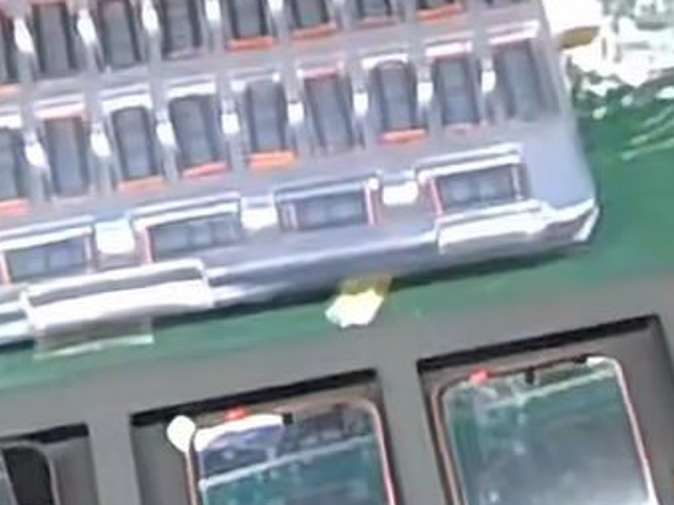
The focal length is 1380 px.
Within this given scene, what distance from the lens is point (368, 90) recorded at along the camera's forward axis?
23.48 inches

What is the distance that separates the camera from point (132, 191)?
57.6cm

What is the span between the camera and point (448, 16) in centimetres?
61.0

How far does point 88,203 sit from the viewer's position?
0.573 m

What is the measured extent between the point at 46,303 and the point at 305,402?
11.3cm

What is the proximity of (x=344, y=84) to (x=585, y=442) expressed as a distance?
0.182 metres

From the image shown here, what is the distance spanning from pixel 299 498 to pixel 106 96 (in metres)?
0.191

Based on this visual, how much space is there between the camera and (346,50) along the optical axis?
60.5cm

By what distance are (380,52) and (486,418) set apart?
0.166 metres

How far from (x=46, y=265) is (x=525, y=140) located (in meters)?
0.206

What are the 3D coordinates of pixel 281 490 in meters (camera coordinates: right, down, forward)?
(-0.022, 0.094, 0.548)

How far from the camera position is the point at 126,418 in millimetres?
548

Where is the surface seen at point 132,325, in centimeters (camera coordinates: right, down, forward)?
(-8.6, 3.1, 58.1)

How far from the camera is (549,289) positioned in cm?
59.1

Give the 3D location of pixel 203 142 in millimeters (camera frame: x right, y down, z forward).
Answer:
(-57, -47, 590)

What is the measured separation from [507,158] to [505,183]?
1.1cm

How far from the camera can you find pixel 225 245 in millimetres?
574

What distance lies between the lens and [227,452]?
0.554 meters
